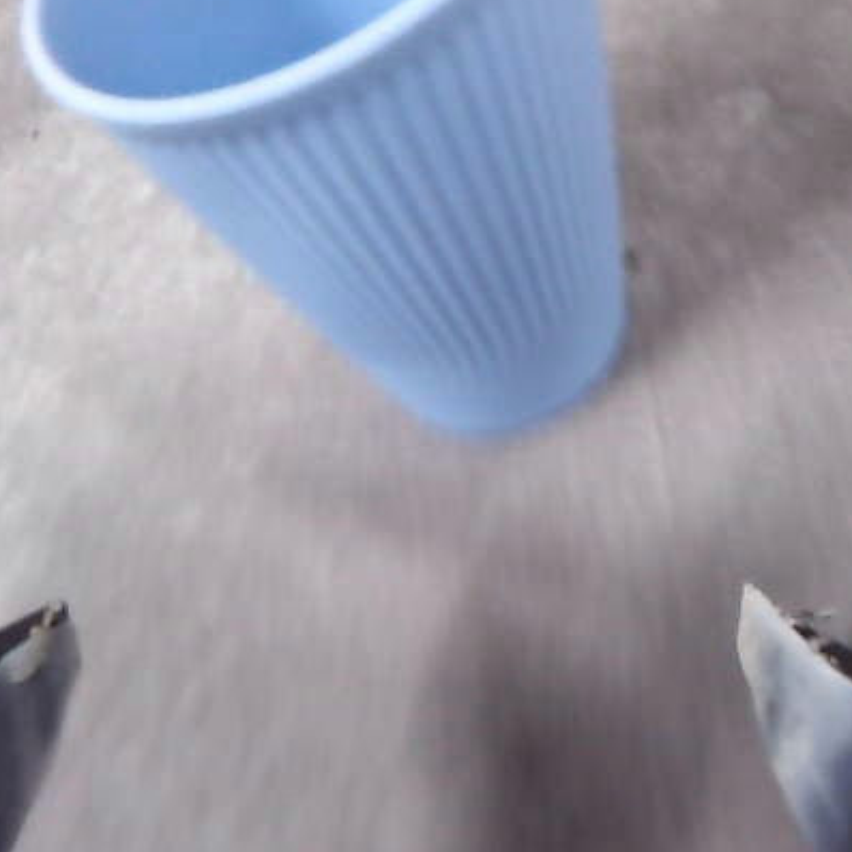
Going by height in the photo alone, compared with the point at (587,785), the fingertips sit higher.
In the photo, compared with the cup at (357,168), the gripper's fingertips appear lower.
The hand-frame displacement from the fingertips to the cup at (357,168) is 0.008 m left, 0.060 m up and 0.014 m forward.
